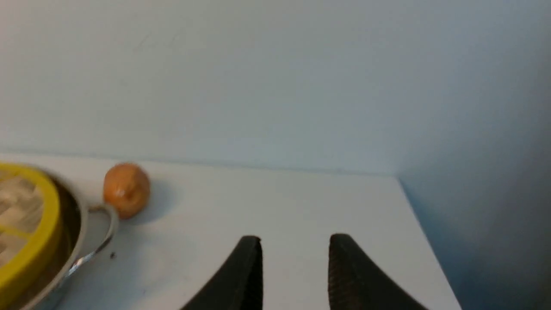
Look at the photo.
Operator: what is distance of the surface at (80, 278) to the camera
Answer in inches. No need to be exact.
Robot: ~19 inches
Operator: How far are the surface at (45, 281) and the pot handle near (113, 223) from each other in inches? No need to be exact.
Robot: ~3 inches
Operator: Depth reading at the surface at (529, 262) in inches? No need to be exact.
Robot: ~35 inches
